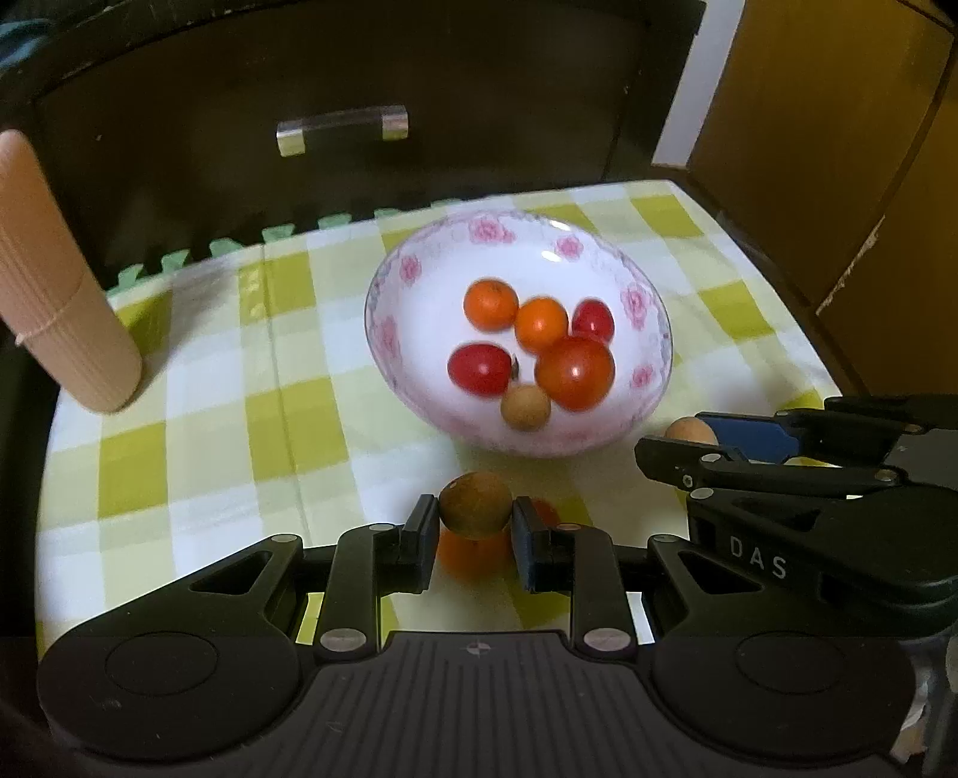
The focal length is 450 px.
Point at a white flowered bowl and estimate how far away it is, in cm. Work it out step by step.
Location: (417, 322)
Opposite edges: (369, 290), (669, 376)
Span in the image = √((669 - 369)² + (376 - 290)²) = 312 px
Real span ≈ 17.6 cm
Distance from the camera = focal length · real span / span in the image = 450 · 17.6 / 312 = 25.4 cm
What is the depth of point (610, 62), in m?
0.254
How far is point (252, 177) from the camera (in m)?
0.263
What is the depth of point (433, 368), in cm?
25.0
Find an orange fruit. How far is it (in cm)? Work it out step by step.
Location: (490, 303)
Opposite edges: (463, 305), (518, 305)
Span in the image = 518 - 463 = 55 px
Real span ≈ 3.2 cm
Distance from the camera = focal length · real span / span in the image = 450 · 3.2 / 55 = 26.2 cm
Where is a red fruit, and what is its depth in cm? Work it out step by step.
Location: (480, 368)
Opposite edges: (447, 364), (510, 373)
Span in the image = √((510 - 447)² + (373 - 364)²) = 64 px
Real span ≈ 3.3 cm
Distance from the camera = focal length · real span / span in the image = 450 · 3.3 / 64 = 23.2 cm
